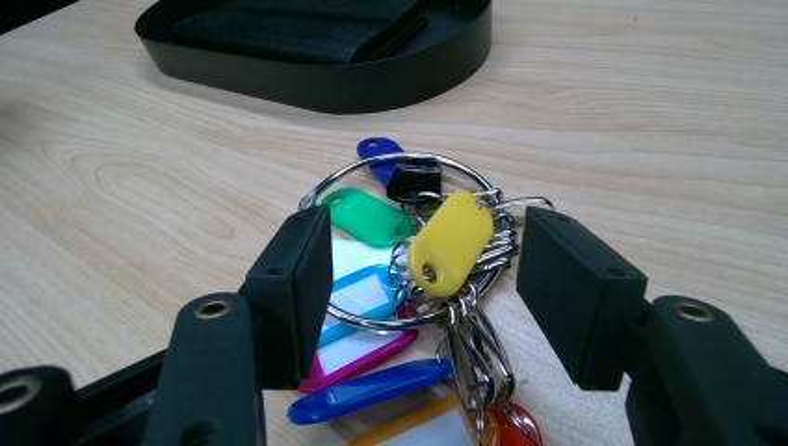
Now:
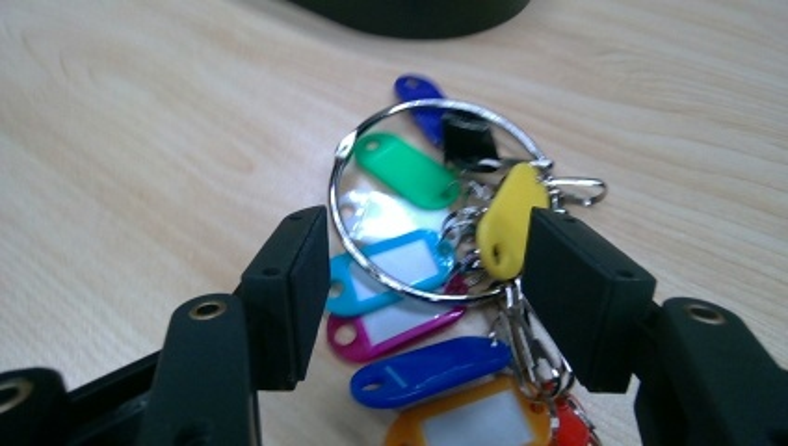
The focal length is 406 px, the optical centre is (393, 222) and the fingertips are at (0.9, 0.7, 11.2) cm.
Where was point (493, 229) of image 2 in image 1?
[423, 249]
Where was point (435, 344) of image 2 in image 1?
[386, 369]
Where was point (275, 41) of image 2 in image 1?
[262, 132]
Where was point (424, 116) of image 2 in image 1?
[382, 168]
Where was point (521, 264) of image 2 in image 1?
[462, 280]
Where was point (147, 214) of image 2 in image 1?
[144, 283]
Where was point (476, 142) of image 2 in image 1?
[424, 181]
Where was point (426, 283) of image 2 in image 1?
[377, 311]
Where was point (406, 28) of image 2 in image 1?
[371, 102]
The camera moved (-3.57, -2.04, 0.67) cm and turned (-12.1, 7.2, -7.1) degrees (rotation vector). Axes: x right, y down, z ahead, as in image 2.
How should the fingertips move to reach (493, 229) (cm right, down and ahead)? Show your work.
Match in image 1: (423, 249)
Lens distortion: small
Corrected for the turn = (423, 249) rotated by (12.1, -7.2, 7.1) degrees = (374, 163)
Parallax in x = 374 − 493 = -119 px
Pixels from centre = 374 − 393 = -19 px
Depth = (focal length × move right − pixels from centre × move ahead) ÷ parallax = (406 × (-3.57) − (-19) × 0.67) ÷ (-119) = (-1449.42 − (-12.73)) ÷ (-119) = -1436.69 ÷ (-119) = 12.1 cm
Right of the camera = (x − centre x) × depth ÷ focal length = (493 − 393) × 12.1 ÷ 406 = 3.0 cm
Down from the camera = (y − centre y) × depth ÷ focal length = (229 − 222) × 12.1 ÷ 406 = 0.2 cm
From the fingertips = (right, down, depth) − fingertips = (3.0, 0.2, 12.1) − (0.9, 0.7, 11.2) = (2.1, -0.5, 0.9) cm
Would the fingertips close on that exact spot? maybe
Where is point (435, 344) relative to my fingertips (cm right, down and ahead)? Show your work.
Match in image 1: (386, 369)
Lens distortion: small
Corrected for the turn = (386, 369) rotated by (12.1, -7.2, 7.1) degrees = (324, 274)
Parallax in x = 324 − 435 = -111 px
Pixels from centre = 324 − 393 = -69 px
Depth = (focal length × move right − pixels from centre × move ahead) ÷ parallax = (406 × (-3.57) − (-69) × 0.67) ÷ (-111) = (-1449.42 − (-46.23)) ÷ (-111) = -1403.19 ÷ (-111) = 12.6 cm
Right of the camera = (x − centre x) × depth ÷ focal length = (435 − 393) × 12.6 ÷ 406 = 1.3 cm
Down from the camera = (y − centre y) × depth ÷ focal length = (344 − 222) × 12.6 ÷ 406 = 3.8 cm
From the fingertips = (right, down, depth) − fingertips = (1.3, 3.8, 12.6) − (0.9, 0.7, 11.2) = (0.4, 3.1, 1.4) cm
Would the fingertips close on that exact spot? no
